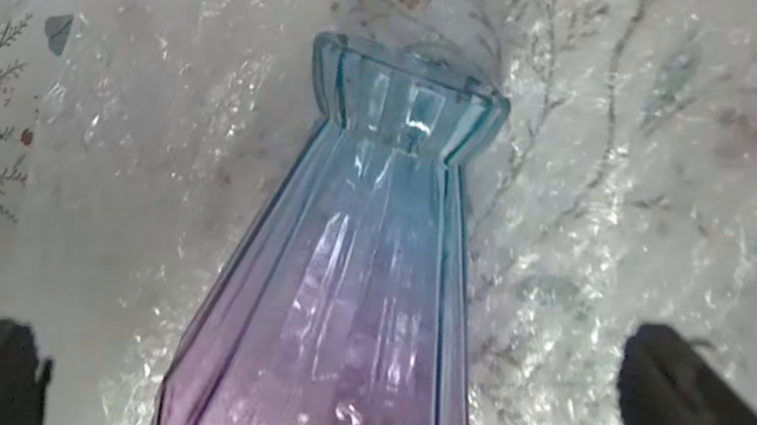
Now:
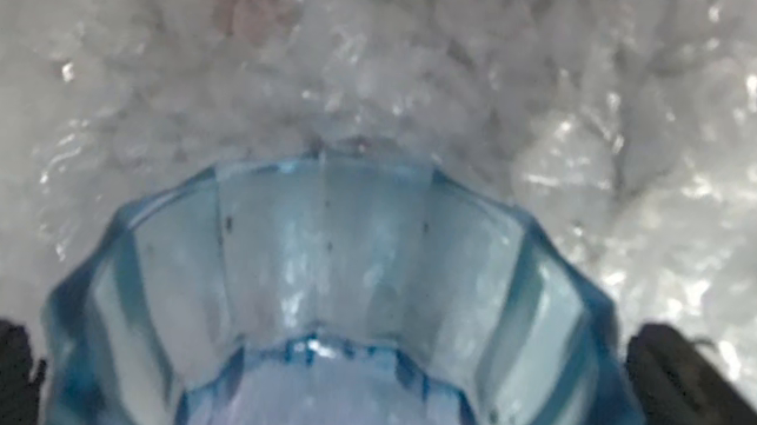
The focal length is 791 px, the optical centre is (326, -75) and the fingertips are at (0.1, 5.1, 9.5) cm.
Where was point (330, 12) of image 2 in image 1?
out of view
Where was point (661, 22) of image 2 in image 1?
[568, 23]
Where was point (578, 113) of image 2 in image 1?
[530, 60]
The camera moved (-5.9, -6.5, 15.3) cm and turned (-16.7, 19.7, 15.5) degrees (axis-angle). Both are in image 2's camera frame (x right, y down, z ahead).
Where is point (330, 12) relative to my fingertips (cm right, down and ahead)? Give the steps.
Same point in image 1: out of view, so can't triangulate
Estimated depth ≈ 11.0 cm
Right of the camera = (x - centre x) · depth / focal length = (330 - 326) · 11.0 / 791 = 0.1 cm
Down from the camera = (y - centre y) · depth / focal length = (12 - (-75)) · 11.0 / 791 = 1.2 cm
Offset = (right, down, depth) - fingertips = (0.1, 1.2, 11.0) - (0.1, 5.1, 9.5) = (0.0, -3.9, 1.5) cm
Between the fingers? no
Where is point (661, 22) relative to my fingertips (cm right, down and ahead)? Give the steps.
Same point in image 1: (568, 23)
Lens distortion: small
With the camera's turn undone = (568, 23) rotated by (16.7, -19.7, -15.5) degrees = (277, -238)
Disparity in x = 277 - 661 = -384 px
Pixels from centre = 277 - 326 = -49 px
Depth = (focal length · move right - pixels from centre · move ahead) / disparity = (791 · (-5.9) - (-49) · 15.3) / (-384) = (-4666.9 - (-749.7)) / (-384) = -3917.2 / (-384) = 10.2 cm
Right of the camera = (x - centre x) · depth / focal length = (661 - 326) · 10.2 / 791 = 4.3 cm
Down from the camera = (y - centre y) · depth / focal length = (22 - (-75)) · 10.2 / 791 = 1.3 cm
Offset = (right, down, depth) - fingertips = (4.3, 1.3, 10.2) - (0.1, 5.1, 9.5) = (4.2, -3.8, 0.7) cm
Between the fingers? no
